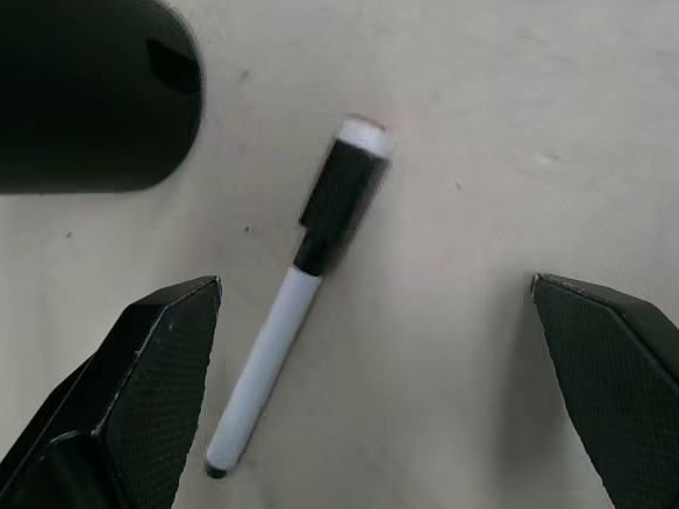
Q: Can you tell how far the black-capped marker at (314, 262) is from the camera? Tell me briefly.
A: Around 4.6 inches.
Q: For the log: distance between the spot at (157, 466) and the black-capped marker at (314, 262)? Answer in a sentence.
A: It's about 2.4 inches.
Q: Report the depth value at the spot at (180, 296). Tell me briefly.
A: 3.2 inches or so.
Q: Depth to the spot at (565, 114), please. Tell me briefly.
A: Somewhere near 3.8 inches.
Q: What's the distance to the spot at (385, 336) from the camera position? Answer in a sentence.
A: The camera is 4.6 inches from the spot at (385, 336).
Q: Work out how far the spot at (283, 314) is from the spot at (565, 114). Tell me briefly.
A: approx 3.3 inches
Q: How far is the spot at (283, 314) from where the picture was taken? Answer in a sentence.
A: Its depth is about 5.0 inches.
